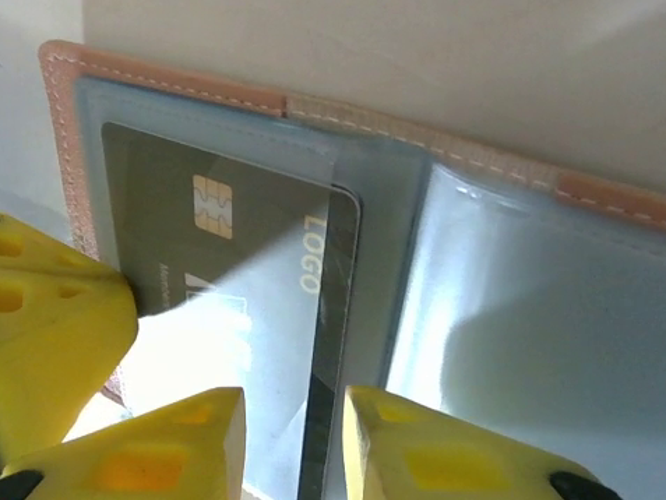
1. What's the z-distance of the black card located at (249, 287) from the camera? I need it in inches. Round it. Return JSON.
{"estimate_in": 4}
2. Between the surface at (302, 81) and the surface at (158, 303), what's closest to the camera? Return JSON.
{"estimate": "surface at (302, 81)"}
3. Say the depth of the surface at (574, 398). I need it in inches. Round it. Return JSON.
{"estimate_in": 3}
4. How far is the surface at (568, 351) from me, looking through this camera? I need it in inches. Round it. Return JSON.
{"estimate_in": 3}
5. Along the viewing direction, how far away is the surface at (267, 151)? I need it in inches. Round it. Return JSON.
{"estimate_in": 4}
6. In the actual world, the surface at (574, 398) is how far from the surface at (83, 457)? I need it in inches. Round it. Return JSON.
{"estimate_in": 3}
